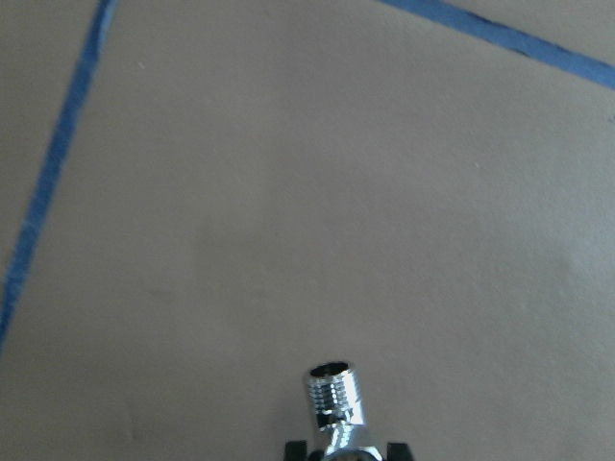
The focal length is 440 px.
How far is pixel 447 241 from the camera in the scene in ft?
0.696

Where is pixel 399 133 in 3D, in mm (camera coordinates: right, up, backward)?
(43, 45, -211)

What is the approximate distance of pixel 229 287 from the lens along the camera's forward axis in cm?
21.5

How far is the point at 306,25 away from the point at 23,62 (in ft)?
0.452

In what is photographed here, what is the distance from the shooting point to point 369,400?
215 millimetres

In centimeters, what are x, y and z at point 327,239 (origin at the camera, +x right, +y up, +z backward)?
(0.9, -0.5, -21.3)

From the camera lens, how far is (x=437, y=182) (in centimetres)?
21.2

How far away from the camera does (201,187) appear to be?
21.4 cm

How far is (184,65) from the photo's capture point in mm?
212

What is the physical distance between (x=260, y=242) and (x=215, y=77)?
82 mm

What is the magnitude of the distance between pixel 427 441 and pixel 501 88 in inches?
6.79

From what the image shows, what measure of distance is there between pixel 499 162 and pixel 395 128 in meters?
0.052

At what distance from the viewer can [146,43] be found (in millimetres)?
212

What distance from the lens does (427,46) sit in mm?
210

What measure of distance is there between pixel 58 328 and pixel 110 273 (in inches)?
1.49

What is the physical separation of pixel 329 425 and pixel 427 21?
0.601ft

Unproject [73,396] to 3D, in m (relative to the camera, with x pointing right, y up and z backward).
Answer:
(-0.116, -0.082, -0.218)

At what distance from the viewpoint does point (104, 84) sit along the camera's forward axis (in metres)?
0.214
